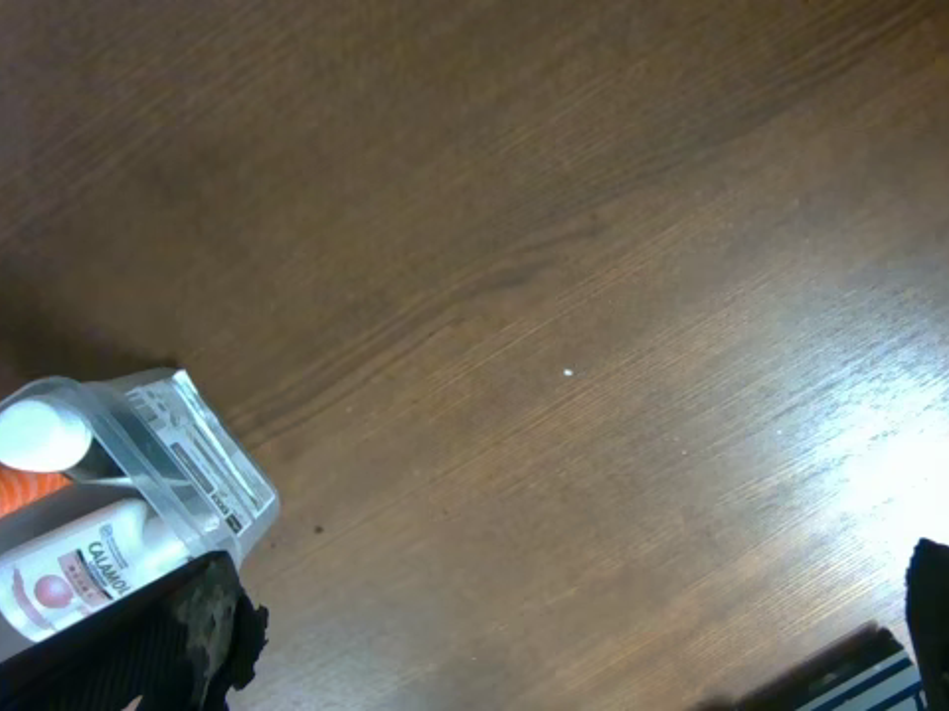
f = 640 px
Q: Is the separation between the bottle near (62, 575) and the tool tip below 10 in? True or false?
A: False.
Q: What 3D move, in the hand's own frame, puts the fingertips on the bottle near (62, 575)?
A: Left by 10.9 in / down by 7.6 in / forward by 7.9 in.
